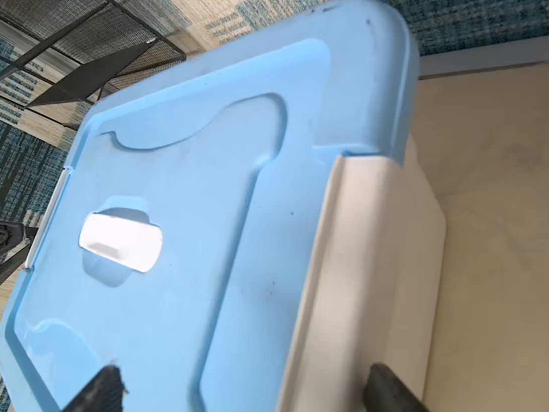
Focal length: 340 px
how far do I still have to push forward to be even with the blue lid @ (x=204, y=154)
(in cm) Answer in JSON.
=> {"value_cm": 10.6}
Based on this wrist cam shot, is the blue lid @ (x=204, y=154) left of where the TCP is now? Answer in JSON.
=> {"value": true}
